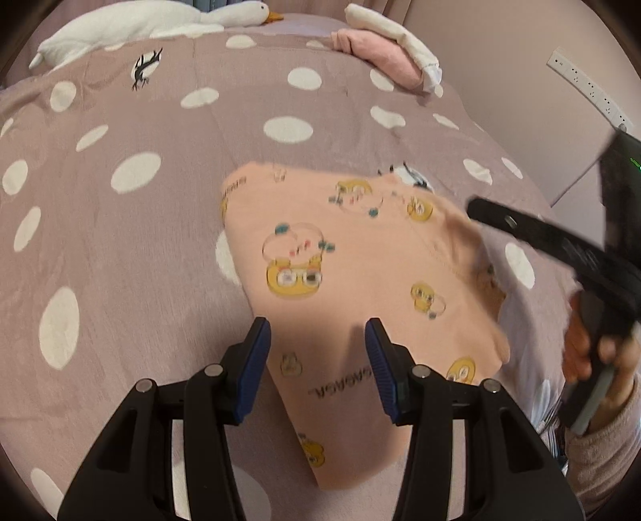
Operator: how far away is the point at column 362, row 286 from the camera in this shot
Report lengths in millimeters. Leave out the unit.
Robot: 156
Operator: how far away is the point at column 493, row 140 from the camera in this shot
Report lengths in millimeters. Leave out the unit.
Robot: 491
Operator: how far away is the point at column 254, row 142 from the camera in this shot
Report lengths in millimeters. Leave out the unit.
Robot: 265
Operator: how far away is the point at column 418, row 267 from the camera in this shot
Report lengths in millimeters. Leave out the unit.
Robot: 172
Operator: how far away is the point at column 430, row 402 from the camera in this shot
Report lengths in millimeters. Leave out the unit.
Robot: 59
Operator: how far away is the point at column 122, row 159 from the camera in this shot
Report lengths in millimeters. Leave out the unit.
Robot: 216
